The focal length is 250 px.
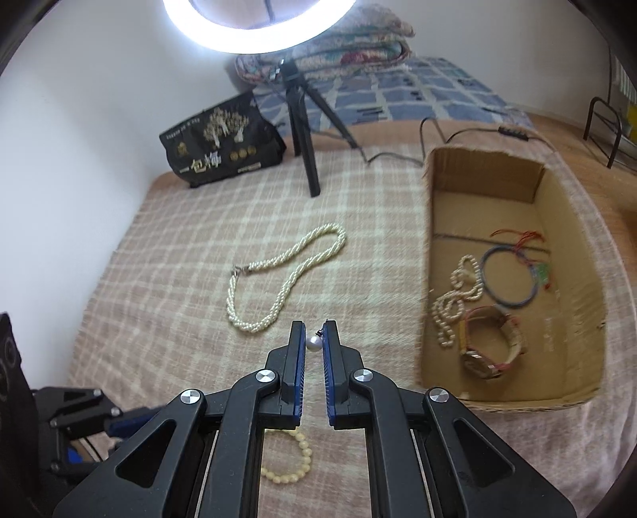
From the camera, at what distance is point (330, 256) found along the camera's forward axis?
266 mm

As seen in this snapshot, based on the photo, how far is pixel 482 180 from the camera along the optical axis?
9.27 inches

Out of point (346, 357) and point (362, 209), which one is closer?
point (346, 357)

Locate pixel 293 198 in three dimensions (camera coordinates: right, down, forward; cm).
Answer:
(-3.0, -9.7, 34.7)

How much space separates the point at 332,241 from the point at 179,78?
2.700 ft

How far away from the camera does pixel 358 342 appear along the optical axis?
0.205m

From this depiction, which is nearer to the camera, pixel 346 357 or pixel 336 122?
pixel 346 357

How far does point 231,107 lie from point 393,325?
0.405 m

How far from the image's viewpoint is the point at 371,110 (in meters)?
0.505

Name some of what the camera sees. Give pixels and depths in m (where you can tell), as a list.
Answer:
- blue bangle (514,275)
- cream bead bracelet (293,458)
- folded quilt (327,40)
- black tripod (307,132): 0.305 m
- pearl strand (454,299)
- wristwatch (492,347): 0.157 m

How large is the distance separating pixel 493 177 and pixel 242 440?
1.089 feet

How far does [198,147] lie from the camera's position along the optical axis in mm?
398

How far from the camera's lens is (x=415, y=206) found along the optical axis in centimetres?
27.7

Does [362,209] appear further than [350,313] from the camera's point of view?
Yes

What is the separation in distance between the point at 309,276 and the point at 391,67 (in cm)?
99.3

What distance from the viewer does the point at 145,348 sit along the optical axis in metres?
0.266

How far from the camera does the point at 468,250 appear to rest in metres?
0.217

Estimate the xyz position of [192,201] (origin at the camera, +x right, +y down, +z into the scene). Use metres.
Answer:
(-0.241, -0.126, 0.436)
